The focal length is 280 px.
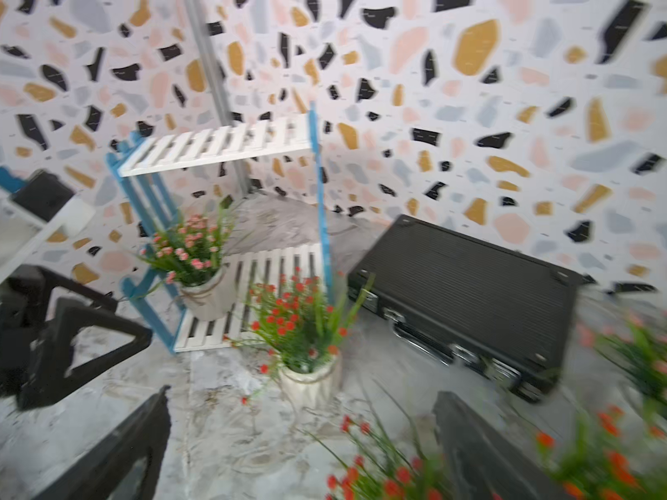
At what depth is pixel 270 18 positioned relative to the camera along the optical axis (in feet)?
1.79

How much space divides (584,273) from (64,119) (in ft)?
3.17

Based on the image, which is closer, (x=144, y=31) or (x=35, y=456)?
(x=35, y=456)

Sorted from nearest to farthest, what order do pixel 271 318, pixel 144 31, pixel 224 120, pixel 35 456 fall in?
pixel 271 318 → pixel 35 456 → pixel 144 31 → pixel 224 120

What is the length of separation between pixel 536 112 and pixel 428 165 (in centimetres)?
17.0

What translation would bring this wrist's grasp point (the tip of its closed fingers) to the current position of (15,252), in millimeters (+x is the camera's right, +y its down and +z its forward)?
(-219, -48, 82)

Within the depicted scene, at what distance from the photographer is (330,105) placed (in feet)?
1.95

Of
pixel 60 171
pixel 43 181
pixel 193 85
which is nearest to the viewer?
pixel 43 181

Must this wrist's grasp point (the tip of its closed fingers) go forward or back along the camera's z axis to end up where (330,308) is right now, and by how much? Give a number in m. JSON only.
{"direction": "forward", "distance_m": 0.242}

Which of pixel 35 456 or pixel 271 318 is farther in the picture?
pixel 35 456

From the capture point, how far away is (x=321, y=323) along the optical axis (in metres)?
0.33

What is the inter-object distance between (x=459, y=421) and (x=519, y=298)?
424mm

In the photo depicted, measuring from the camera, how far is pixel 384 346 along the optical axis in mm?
463

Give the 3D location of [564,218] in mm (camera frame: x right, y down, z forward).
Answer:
(373, -49, 501)

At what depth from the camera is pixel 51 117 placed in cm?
45.3

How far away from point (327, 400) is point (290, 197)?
0.55 m

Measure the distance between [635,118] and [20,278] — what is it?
67.2 centimetres

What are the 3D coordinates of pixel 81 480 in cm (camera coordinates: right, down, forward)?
(-5.4, 4.7, 5.5)

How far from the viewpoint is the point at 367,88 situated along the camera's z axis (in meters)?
0.54

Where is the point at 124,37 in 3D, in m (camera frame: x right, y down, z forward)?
(-0.411, -0.391, 0.507)

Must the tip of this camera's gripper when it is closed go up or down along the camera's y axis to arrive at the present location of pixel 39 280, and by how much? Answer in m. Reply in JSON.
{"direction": "up", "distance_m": 0.028}

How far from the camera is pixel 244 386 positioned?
0.42 m

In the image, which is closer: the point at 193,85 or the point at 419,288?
the point at 419,288

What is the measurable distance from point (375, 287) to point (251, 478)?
0.977 ft

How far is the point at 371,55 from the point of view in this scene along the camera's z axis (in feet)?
1.65

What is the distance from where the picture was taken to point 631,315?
48.4cm

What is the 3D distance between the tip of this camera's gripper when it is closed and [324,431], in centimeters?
33.6
